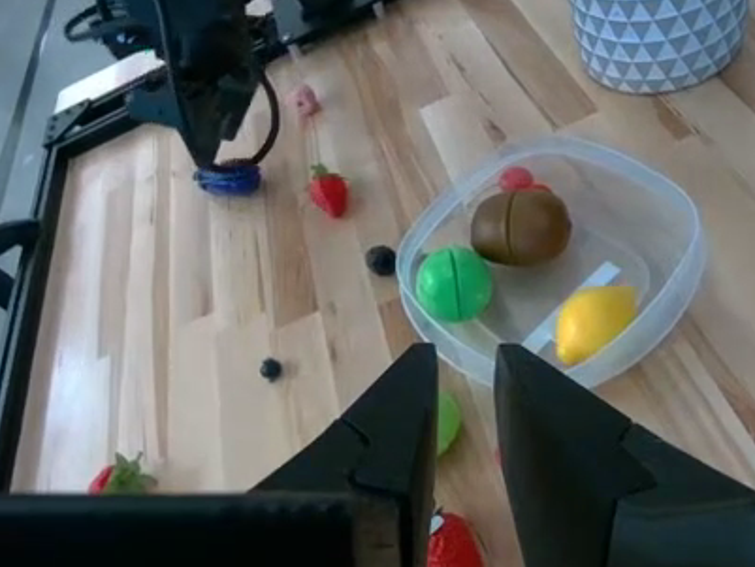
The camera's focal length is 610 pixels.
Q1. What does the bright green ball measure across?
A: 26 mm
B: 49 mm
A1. B

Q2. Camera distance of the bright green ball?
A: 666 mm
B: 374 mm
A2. B

